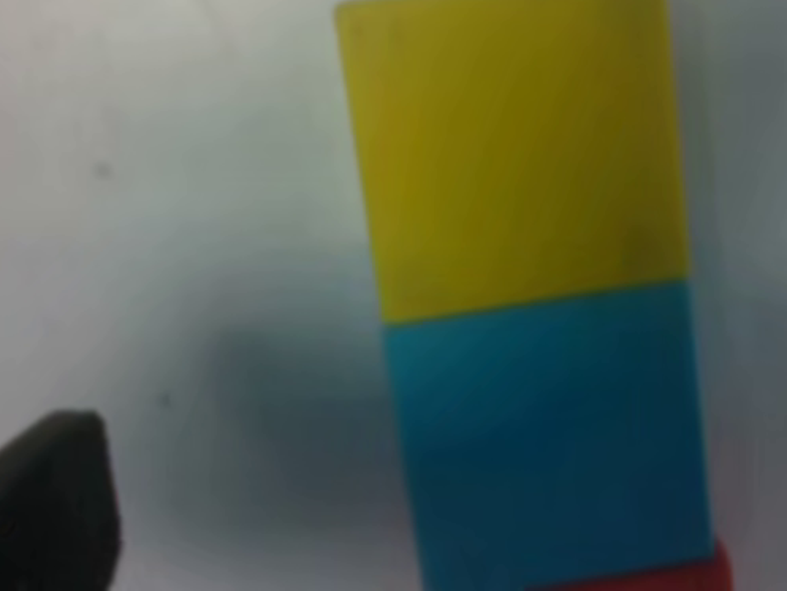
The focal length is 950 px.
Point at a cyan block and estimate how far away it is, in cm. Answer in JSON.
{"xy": [551, 417], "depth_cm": 13.8}
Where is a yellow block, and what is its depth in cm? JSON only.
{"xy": [512, 100], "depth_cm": 13.0}
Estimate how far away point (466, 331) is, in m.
0.135
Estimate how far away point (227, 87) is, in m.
0.153
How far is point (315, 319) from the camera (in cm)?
16.2
